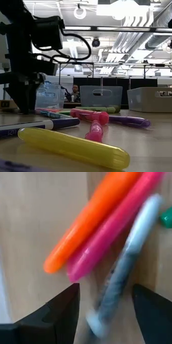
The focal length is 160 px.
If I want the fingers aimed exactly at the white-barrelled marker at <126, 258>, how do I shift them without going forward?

0.8 cm right / 2.6 cm up

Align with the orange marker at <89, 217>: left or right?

left

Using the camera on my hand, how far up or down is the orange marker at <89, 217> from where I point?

4.8 cm up

